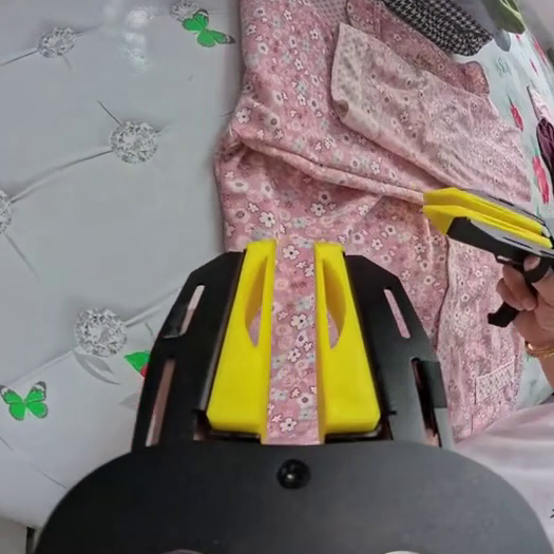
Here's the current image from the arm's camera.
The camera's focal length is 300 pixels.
What depth would a depth sensor at the camera report for the spot at pixel <210, 208>? (Unit: centimetres) About 20.4 centimeters from the camera.
Under 36 centimeters from the camera, the spot at pixel <196, 128>? yep
Estimate depth: the spot at pixel <397, 319>. (Unit: centimetres) It's about 8.6 centimeters away.
I'd like the distance from the camera to the spot at pixel <374, 294>. (Unit: centimetres) Roughly 9.4 centimeters from the viewpoint.
What's the z-distance of the spot at pixel <364, 36> from the camera? (Unit: centimetres) Roughly 24.1 centimeters.
Say the depth of the spot at pixel <553, 137>. (Unit: centimetres) Around 55.1 centimeters.
